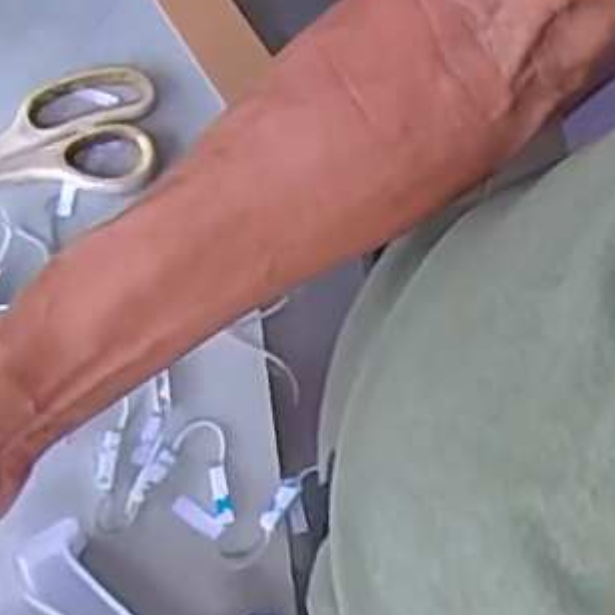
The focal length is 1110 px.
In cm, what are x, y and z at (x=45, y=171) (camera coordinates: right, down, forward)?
(-13.6, -7.1, 56.6)

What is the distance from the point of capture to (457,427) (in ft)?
1.03

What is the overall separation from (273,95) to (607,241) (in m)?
0.14

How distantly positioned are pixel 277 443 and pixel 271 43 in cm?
22.6

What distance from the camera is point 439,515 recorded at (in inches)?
12.22

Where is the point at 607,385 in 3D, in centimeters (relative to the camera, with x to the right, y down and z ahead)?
(7.5, 1.9, 28.6)

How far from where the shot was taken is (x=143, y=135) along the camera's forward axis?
1.887 ft

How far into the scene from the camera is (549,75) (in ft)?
1.30

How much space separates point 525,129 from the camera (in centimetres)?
40.9

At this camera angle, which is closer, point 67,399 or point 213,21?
point 67,399

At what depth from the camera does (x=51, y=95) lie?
0.59 metres

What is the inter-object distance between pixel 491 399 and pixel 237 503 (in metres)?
0.23

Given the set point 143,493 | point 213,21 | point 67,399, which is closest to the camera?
point 67,399

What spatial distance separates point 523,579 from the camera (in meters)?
0.29

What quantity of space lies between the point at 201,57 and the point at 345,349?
0.22 meters

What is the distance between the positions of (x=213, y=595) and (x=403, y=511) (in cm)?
18.9

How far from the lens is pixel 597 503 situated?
275 millimetres

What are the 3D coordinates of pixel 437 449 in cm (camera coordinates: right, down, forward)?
(3.6, 3.9, 31.7)

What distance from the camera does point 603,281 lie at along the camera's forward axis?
297 millimetres

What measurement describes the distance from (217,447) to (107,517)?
5.8 centimetres

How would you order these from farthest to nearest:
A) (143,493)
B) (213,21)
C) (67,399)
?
1. (213,21)
2. (143,493)
3. (67,399)

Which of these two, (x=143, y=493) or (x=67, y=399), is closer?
(x=67, y=399)
